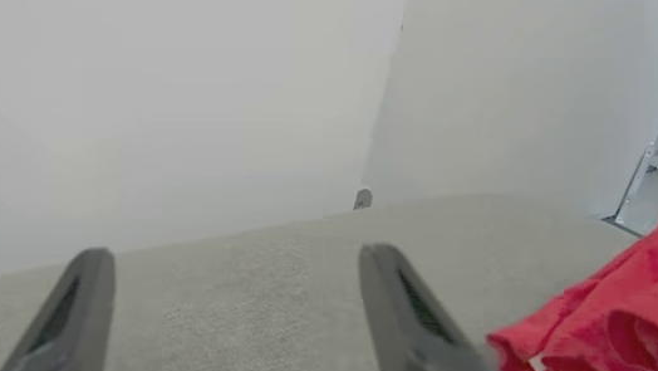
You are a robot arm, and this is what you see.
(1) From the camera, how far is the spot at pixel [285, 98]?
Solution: ~63.8 centimeters
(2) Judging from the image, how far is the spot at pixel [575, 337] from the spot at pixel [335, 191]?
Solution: ~48.7 centimeters
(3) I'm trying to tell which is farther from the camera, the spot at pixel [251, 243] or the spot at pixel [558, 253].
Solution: the spot at pixel [558, 253]
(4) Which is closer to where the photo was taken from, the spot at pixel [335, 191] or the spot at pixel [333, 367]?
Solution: the spot at pixel [333, 367]
